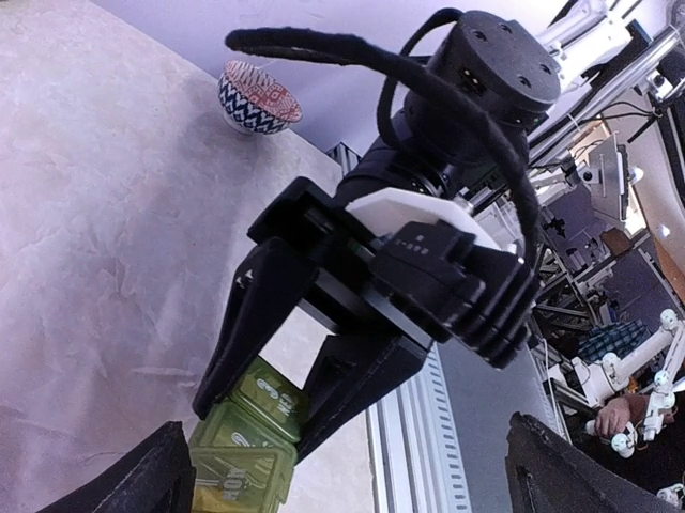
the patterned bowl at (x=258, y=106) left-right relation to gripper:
left
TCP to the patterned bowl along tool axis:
35 centimeters
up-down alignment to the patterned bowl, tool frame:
7 centimeters up
